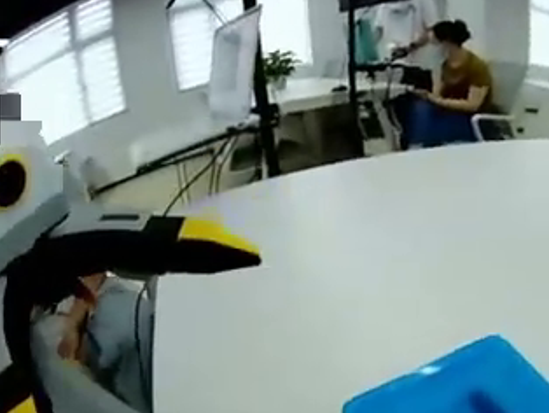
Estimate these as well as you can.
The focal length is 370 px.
The z-distance from the camera to point x=264, y=149 is 915 millimetres.
Looking through the camera, point x=324, y=74 is about 3706 millimetres away.
In terms of distance to the camera, between point x=222, y=310 and point x=437, y=149 the larger belongs to point x=437, y=149.
From the viewpoint of this photo, point x=326, y=53 is 3734 millimetres away.
Point x=236, y=123 has a depth from the camera of 724 millimetres.
Point x=534, y=83 has a depth from the camera of 2501 millimetres.
Point x=437, y=149 and point x=264, y=149 sit about 408 millimetres from each other.
